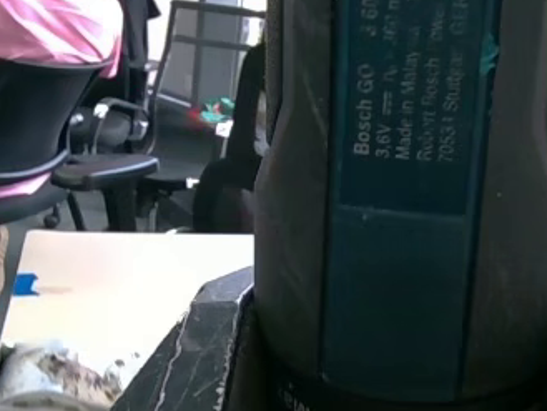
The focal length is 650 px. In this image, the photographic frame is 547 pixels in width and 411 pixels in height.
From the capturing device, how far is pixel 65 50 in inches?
60.56

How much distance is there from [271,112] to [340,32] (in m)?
0.012

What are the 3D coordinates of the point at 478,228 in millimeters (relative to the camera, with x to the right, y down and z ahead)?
(20, 2, 62)

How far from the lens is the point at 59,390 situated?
321 millimetres

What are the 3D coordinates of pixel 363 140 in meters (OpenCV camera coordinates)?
(0.009, -0.006, 0.063)

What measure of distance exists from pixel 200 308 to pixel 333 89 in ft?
0.104

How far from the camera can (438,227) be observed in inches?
2.48

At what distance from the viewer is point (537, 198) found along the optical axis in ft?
0.205

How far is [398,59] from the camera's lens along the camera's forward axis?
2.37 inches

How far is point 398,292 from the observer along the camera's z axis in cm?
6.6

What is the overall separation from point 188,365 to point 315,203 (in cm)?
2.1

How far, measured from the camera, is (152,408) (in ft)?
0.213

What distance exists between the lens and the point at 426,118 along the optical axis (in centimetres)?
6.1

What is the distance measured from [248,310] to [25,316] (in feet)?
1.665

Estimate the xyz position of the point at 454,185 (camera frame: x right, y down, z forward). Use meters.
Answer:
(0.017, -0.002, 0.061)

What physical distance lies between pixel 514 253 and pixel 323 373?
0.081 feet

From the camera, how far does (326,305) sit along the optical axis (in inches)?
2.72

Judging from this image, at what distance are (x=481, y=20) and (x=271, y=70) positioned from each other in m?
0.022
